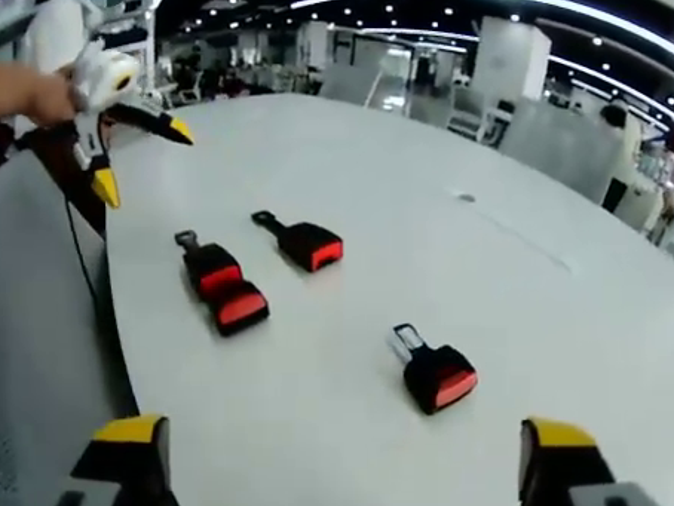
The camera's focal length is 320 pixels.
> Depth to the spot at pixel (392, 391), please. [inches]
9.2 inches
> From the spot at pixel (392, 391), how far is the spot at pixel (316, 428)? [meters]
0.069 meters
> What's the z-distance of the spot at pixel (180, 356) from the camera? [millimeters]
238 millimeters
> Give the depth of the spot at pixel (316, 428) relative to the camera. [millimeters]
201 millimeters
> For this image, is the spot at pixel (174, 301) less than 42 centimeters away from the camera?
Yes
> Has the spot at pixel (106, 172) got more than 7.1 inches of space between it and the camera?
Yes
